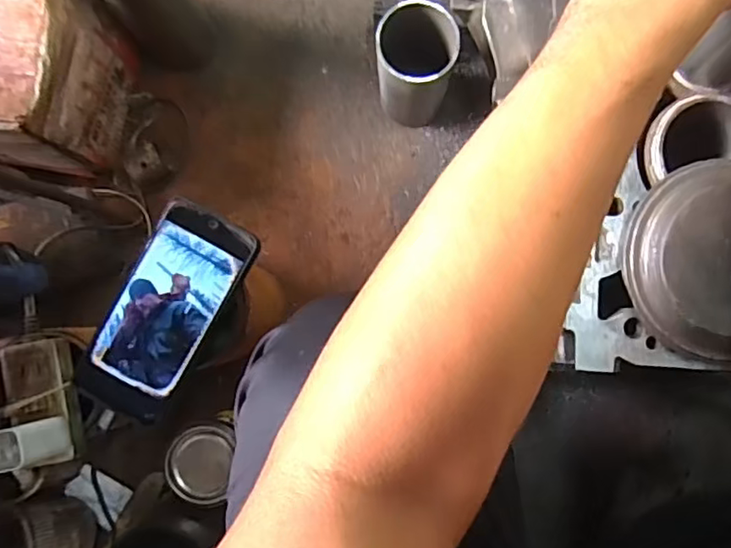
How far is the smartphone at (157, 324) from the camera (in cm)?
45.3
